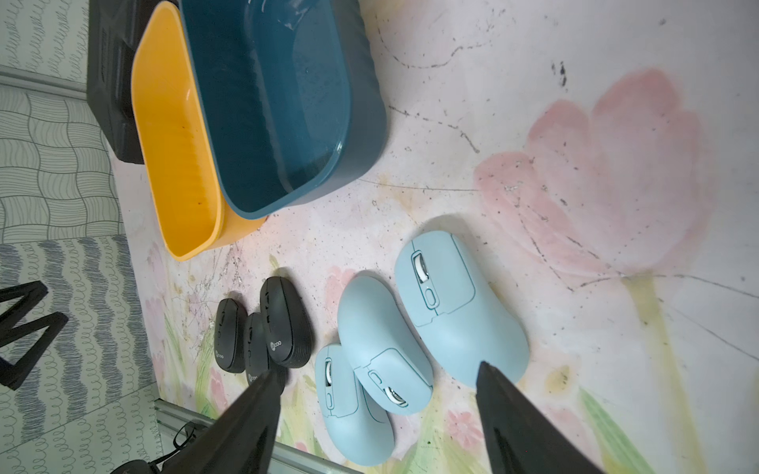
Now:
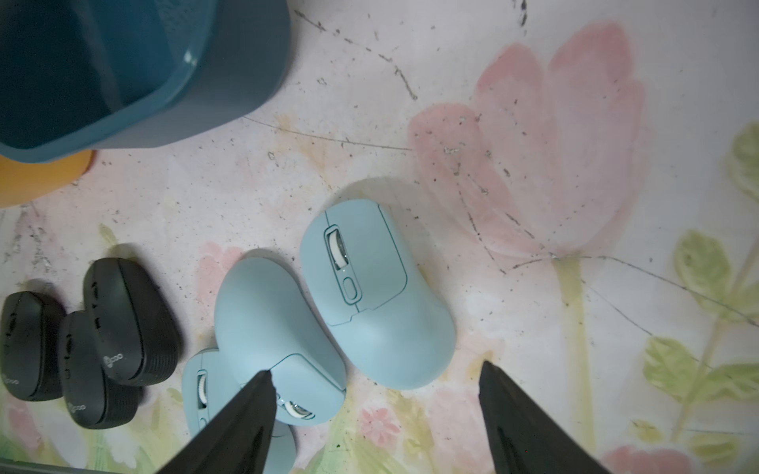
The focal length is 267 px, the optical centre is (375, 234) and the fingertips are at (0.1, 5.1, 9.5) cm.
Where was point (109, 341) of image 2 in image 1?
[274, 332]
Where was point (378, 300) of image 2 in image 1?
[452, 306]
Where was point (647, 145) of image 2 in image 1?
[710, 166]
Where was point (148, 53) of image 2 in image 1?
[301, 147]
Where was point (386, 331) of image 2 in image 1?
[462, 334]
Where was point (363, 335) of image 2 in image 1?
[441, 334]
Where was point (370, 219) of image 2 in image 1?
[444, 244]
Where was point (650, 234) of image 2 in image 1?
[735, 252]
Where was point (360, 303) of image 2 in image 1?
[438, 308]
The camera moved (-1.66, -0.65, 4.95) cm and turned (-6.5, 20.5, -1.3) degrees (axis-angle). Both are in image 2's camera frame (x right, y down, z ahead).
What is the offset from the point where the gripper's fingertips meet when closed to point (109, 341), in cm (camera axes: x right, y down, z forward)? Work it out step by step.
Same point in image 1: (274, 332)
Lens distortion: small
Corrected for the turn = (274, 332) rotated by (6.5, -20.5, 1.3) degrees = (146, 313)
Shift in x = 146 - 109 = 37 px
Pixels from centre = 146 - 375 = -229 px
Depth = (focal length × move right - pixels from centre × move ahead) / shift = (267 × (-1.66) - (-229) × 4.95) / 37 = (-443.22 - (-1133.55)) / 37 = 690.33 / 37 = 18.7 cm
Right of the camera ≈ -18.8 cm
Down from the camera ≈ 7.0 cm
From the fingertips = (right, down, depth) - fingertips = (-18.8, 7.0, 18.7) - (0.1, 5.1, 9.5) = (-18.9, 1.9, 9.2) cm
Between the fingers? no
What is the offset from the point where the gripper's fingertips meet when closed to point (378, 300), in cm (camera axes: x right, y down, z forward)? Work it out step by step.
Same point in image 1: (452, 306)
Lens distortion: small
Corrected for the turn = (452, 306) rotated by (6.5, -20.5, 1.3) degrees = (352, 273)
Shift in y = 273 - 300 = -27 px
Pixels from centre = 273 - 234 = 39 px
Depth = (focal length × move down - pixels from centre × move ahead) / shift = (267 × (-0.65) - 39 × 4.95) / (-27) = (-173.55 - 193.05) / (-27) = -366.6 / (-27) = 13.6 cm
Right of the camera ≈ 0.2 cm
Down from the camera ≈ 3.1 cm
From the fingertips = (right, down, depth) - fingertips = (0.2, 3.1, 13.6) - (0.1, 5.1, 9.5) = (0.1, -2.0, 4.1) cm
Between the fingers? no
